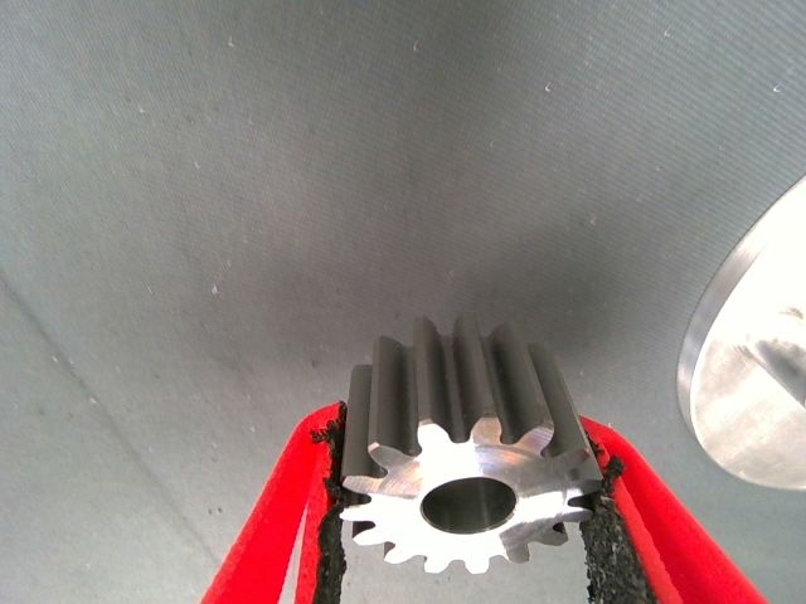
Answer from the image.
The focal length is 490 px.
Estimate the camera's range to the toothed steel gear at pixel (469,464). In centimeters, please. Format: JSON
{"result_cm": 7.4}

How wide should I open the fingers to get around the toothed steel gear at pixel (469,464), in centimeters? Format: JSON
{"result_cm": 3.8}

